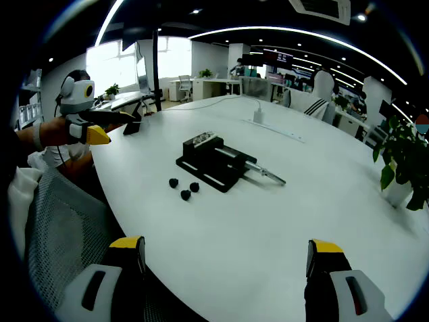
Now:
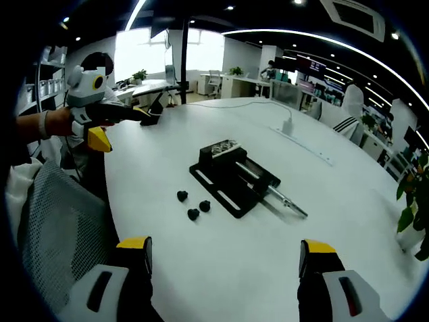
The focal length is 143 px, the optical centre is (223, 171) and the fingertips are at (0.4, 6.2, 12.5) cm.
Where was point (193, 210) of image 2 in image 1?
[185, 190]
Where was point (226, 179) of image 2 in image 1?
[209, 163]
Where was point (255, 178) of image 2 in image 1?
[233, 157]
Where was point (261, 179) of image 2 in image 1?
[238, 157]
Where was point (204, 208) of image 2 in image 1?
[194, 188]
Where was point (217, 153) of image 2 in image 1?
[198, 143]
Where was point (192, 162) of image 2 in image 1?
[177, 156]
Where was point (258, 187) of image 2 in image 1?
[237, 164]
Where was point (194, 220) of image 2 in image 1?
[187, 200]
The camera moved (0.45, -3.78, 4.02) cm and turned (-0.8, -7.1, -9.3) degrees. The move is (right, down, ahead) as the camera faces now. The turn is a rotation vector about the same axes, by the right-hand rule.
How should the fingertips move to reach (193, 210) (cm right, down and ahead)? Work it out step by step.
Match in image 1: (185, 190)
Lens distortion: small
Corrected for the turn = (185, 190) rotated by (0.8, 7.1, 9.3) degrees = (201, 183)
Shift in y = 183 − 210 = -27 px
Pixels from centre = 183 − 171 = 12 px
Depth = (focal length × move down − pixels from centre × move ahead) / shift = (143 × (-3.78) − 12 × 4.02) / (-27) = (-540.54 − 48.24) / (-27) = -588.78 / (-27) = 21.8 cm
Right of the camera ≈ -4.9 cm
Down from the camera ≈ 6.1 cm
From the fingertips = (right, down, depth) − fingertips = (-4.9, 6.1, 21.8) − (0.4, 6.2, 12.5) = (-5.3, -0.1, 9.3) cm
Would the fingertips close on that exact spot? no
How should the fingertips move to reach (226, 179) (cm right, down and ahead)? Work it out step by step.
Match in image 1: (209, 163)
Lens distortion: small
Corrected for the turn = (209, 163) rotated by (0.8, 7.1, 9.3) degrees = (228, 160)
Shift in y = 160 − 179 = -19 px
Pixels from centre = 160 − 171 = -11 px
Depth = (focal length × move down − pixels from centre × move ahead) / shift = (143 × (-3.78) − (-11) × 4.02) / (-19) = (-540.54 − (-44.22)) / (-19) = -496.32 / (-19) = 26.1 cm
Right of the camera = (x − centre x) × depth / focal length = (226 − 223) × 26.1 / 143 = 0.5 cm
Down from the camera = (y − centre y) × depth / focal length = (179 − 171) × 26.1 / 143 = 1.5 cm
From the fingertips = (right, down, depth) − fingertips = (0.5, 1.5, 26.1) − (0.4, 6.2, 12.5) = (0.1, -4.7, 13.6) cm
Would the fingertips close on that exact spot? no
